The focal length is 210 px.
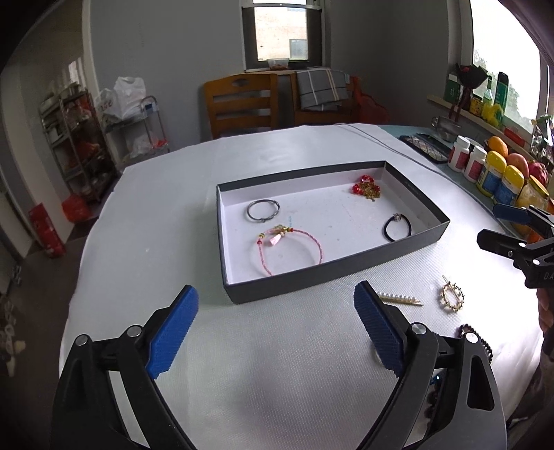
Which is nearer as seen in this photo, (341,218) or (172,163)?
(341,218)

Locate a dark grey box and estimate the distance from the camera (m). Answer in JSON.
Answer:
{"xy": [312, 280], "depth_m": 0.211}

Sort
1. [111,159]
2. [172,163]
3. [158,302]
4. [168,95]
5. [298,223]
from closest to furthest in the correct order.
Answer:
[158,302]
[298,223]
[172,163]
[168,95]
[111,159]

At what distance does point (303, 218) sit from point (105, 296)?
1.001 feet

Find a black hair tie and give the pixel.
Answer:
[397,218]

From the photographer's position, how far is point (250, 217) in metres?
0.301

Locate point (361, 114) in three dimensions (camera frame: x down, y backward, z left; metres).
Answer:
(-0.665, -1.047, -0.495)

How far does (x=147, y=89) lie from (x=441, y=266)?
1.410m

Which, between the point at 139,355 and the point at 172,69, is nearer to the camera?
the point at 139,355

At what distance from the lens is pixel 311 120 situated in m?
1.109

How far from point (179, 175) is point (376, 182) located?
39.8cm

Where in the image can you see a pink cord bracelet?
(277,238)

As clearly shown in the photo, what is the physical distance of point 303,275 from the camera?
0.197 metres

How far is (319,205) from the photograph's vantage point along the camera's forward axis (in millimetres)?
315

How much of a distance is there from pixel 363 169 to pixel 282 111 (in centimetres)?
97.8

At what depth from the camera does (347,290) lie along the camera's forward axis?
216 millimetres

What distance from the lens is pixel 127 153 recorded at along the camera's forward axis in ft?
3.348

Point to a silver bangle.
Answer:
(248, 210)

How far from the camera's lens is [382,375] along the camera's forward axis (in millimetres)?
145

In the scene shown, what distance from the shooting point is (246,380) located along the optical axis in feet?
0.503

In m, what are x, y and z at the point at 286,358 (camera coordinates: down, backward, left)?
(0.118, -0.169, -0.009)
